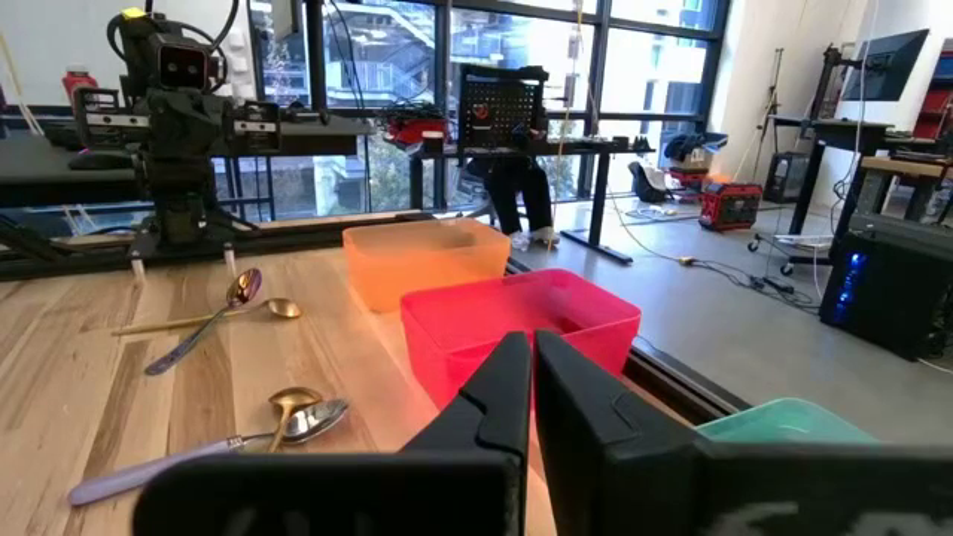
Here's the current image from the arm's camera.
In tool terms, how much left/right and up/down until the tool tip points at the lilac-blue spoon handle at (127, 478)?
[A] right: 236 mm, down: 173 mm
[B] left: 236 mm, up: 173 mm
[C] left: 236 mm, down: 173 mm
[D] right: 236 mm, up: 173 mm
[C] left: 236 mm, down: 173 mm
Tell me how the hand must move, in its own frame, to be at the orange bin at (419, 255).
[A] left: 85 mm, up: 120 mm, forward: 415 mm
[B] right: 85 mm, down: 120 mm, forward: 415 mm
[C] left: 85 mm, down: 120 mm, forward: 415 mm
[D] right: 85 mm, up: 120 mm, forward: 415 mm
[C] left: 85 mm, down: 120 mm, forward: 415 mm
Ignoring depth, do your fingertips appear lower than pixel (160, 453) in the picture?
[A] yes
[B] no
[B] no
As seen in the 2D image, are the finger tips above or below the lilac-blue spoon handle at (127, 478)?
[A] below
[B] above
[B] above
